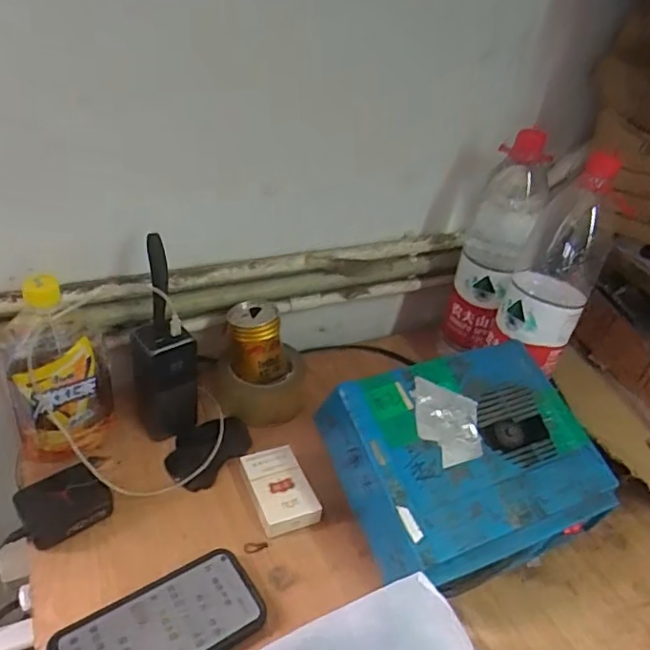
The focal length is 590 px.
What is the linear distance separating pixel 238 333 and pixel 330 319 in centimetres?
20.1

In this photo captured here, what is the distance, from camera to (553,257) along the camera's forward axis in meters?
0.680

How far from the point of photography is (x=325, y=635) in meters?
0.384

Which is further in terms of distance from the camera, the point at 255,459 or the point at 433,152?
the point at 433,152

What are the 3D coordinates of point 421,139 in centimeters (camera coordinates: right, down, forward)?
(11.6, -22.3, 71.9)

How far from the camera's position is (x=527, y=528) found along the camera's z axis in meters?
0.517

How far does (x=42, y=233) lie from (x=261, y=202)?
0.243 meters

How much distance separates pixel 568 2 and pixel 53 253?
0.654 metres

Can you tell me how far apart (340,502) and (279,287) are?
26.4 centimetres

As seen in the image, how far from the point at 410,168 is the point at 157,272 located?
337 mm

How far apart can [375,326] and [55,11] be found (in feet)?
1.929

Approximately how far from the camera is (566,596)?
0.566 metres

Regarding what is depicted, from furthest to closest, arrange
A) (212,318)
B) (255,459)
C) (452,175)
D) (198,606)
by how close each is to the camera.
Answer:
1. (452,175)
2. (212,318)
3. (255,459)
4. (198,606)

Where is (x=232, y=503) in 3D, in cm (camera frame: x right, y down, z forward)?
(-9.6, 18.5, 61.3)

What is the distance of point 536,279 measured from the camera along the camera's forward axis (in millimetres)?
695

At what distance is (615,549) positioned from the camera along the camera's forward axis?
615 mm

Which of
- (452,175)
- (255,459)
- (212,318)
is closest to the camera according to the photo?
(255,459)

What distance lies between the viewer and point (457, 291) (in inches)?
30.50

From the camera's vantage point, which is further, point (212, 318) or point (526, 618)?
point (212, 318)

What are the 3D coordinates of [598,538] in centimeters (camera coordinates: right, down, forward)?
(28.5, 22.2, 62.2)

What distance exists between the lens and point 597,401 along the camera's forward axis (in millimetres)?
717

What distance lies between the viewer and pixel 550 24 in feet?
2.358

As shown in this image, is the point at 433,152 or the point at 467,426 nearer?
the point at 467,426
